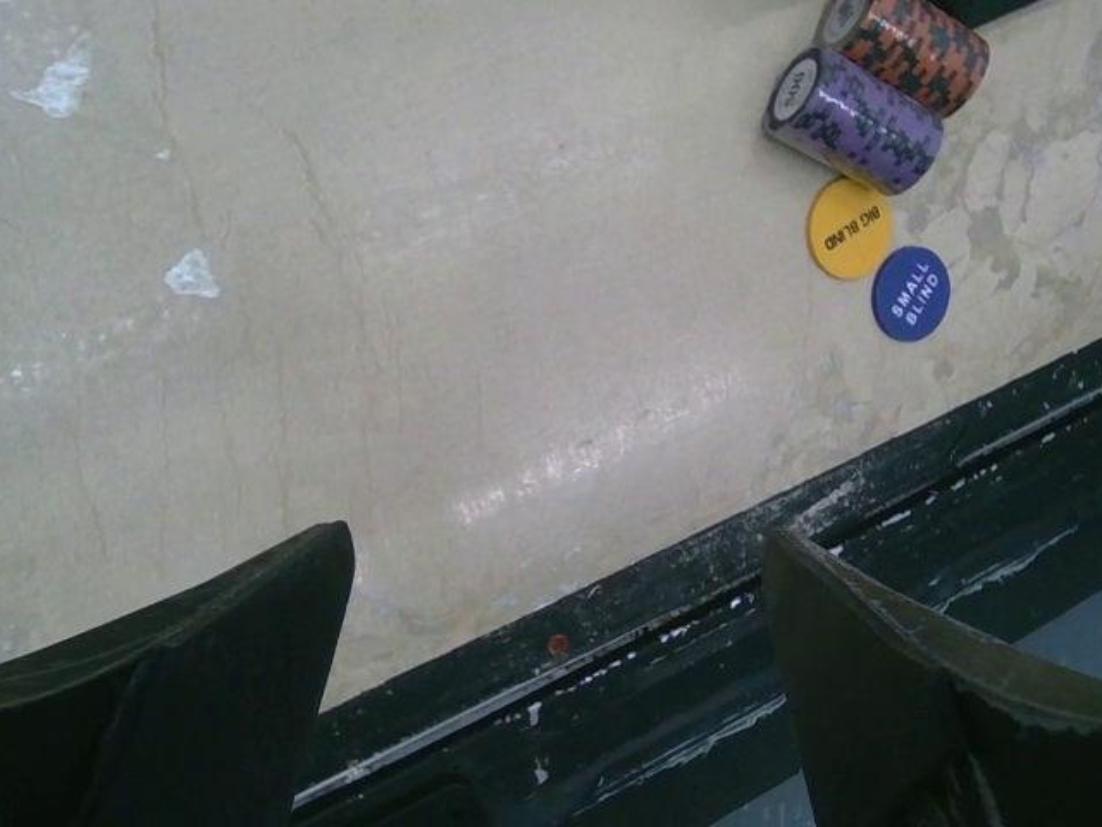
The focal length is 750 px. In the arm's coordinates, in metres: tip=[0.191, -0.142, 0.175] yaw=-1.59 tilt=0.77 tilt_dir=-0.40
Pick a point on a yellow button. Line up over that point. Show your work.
Yellow button: pixel (849, 219)
Spot straight below the gripper: (431, 423)
Error right in the image ≈ 0.197 m
Error up in the image ≈ 0.092 m
Image right, in the arm's axes = (cos(yaw), sin(yaw)) = (cos(-1.59), sin(-1.59)) = (-0.019, -1.000)
Image up, in the arm's axes = (-sin(yaw), cos(yaw)) = (1.000, -0.019)
Move = error right × image right + error up × image up = 0.197 × (-0.019, -1.000) + 0.092 × (1.000, -0.019) = (0.088, -0.199) m
Goal = tip + move = (0.191, -0.142) + (0.088, -0.199) = (0.279, -0.341) m
Length of the move = √(0.088² + (-0.199)²) = 0.218 m
Lined up before moving (within 0.02 m)? 0.218 ≥ 0.02, so no
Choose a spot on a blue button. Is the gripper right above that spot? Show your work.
Blue button: pixel (910, 285)
Spot straight below the gripper: (431, 423)
Error right in the image ≈ 0.239 m
Error up in the image ≈ 0.063 m
Image right, in the arm's axes = (cos(yaw), sin(yaw)) = (cos(-1.59), sin(-1.59)) = (-0.019, -1.000)
Image up, in the arm's axes = (-sin(yaw), cos(yaw)) = (1.000, -0.019)
Move = error right × image right + error up × image up = 0.239 × (-0.019, -1.000) + 0.063 × (1.000, -0.019) = (0.058, -0.240) m
Goal = tip + move = (0.191, -0.142) + (0.058, -0.240) = (0.249, -0.382) m
Length of the move = √(0.058² + (-0.240)²) = 0.247 m
Lined up (within 0.02 m)? 0.247 ≥ 0.02, so no
